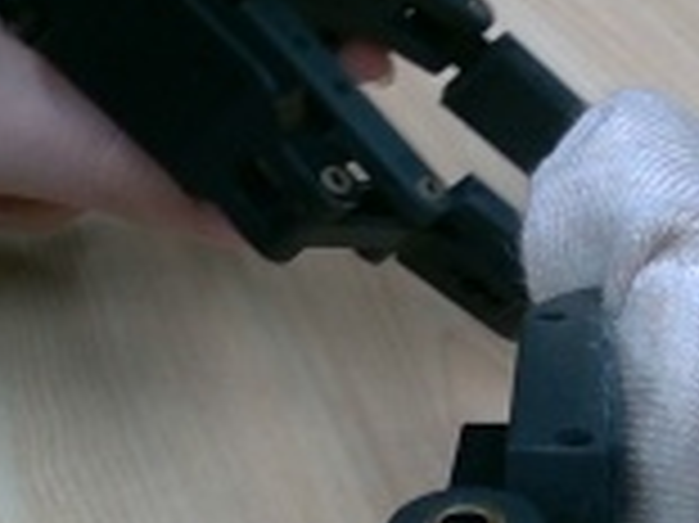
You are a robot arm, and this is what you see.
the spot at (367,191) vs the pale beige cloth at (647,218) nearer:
The pale beige cloth at (647,218).
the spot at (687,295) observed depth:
9cm.
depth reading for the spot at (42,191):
21cm.
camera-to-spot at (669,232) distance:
10cm.
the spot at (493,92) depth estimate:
24cm.
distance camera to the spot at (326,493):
22cm.
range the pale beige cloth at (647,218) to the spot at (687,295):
1cm.
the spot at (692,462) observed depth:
8cm.
